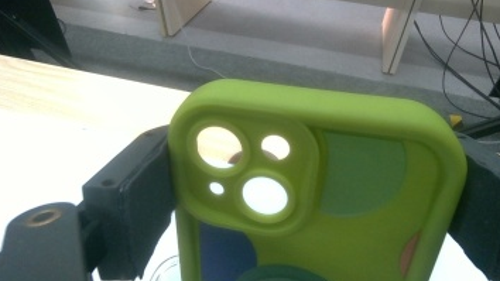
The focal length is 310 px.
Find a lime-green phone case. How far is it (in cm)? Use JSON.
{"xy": [315, 211], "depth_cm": 8.4}
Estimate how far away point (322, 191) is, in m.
0.082
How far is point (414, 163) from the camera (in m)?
0.076
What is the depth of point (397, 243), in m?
0.084
